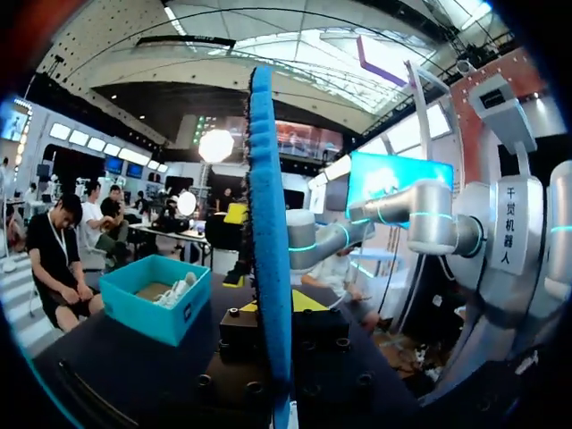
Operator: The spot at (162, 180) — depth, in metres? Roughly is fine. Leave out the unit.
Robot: 6.17
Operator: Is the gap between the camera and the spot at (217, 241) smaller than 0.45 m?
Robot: yes
